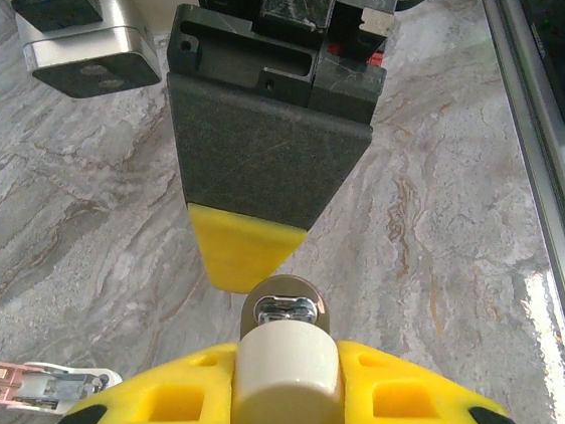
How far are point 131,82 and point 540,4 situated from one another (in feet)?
1.17

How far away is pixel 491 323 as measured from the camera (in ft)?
0.70

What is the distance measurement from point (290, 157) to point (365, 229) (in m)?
0.17

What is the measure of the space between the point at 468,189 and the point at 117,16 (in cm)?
22.9

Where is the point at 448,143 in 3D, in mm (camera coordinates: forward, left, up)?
(290, -122, 51)

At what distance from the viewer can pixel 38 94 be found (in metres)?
0.48

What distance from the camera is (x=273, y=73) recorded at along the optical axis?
11.1 centimetres

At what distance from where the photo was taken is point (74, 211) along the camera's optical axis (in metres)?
0.35

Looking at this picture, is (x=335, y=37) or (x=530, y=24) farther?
(x=530, y=24)

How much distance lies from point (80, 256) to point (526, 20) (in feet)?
1.40

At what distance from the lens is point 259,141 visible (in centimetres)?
10.8

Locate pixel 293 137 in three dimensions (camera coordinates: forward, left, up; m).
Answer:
(0.108, -0.003, 0.020)

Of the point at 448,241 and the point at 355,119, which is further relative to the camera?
the point at 448,241

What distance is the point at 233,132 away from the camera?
0.11 m

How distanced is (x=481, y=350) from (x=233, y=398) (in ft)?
0.61

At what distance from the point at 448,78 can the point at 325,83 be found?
25.8 cm

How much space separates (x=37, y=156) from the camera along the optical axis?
410 mm

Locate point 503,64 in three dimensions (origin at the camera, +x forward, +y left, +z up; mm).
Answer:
(323, -181, 121)

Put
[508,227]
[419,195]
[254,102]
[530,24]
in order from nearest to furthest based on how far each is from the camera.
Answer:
1. [254,102]
2. [508,227]
3. [419,195]
4. [530,24]

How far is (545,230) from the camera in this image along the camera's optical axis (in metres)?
0.24

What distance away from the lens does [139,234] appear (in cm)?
31.4

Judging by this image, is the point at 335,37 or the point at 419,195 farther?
the point at 419,195

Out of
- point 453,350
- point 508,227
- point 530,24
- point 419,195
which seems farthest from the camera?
point 530,24
